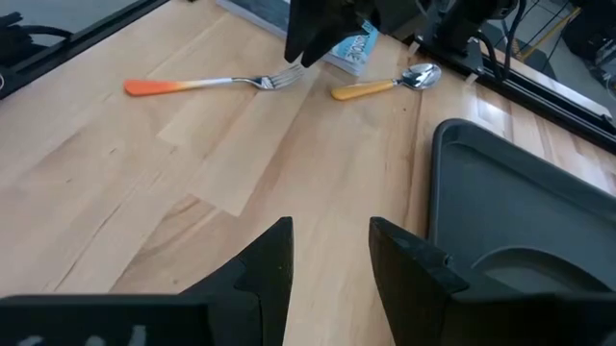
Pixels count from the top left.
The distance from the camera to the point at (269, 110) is 31.4 cm.
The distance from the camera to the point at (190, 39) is 33.4 cm.
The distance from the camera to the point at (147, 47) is 30.7 cm.
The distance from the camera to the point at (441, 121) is 40.8 cm.
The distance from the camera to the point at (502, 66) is 53.1 cm.
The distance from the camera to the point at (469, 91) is 48.1 cm.
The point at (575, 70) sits 321.6 cm from the camera.
